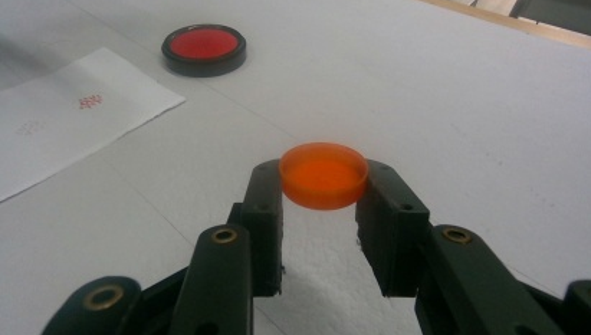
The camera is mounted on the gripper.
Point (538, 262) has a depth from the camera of 15.1cm.
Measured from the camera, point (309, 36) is 30.3cm away.
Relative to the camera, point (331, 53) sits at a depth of 28.1cm.
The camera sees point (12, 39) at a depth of 27.1cm.
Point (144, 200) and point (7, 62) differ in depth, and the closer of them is point (144, 200).
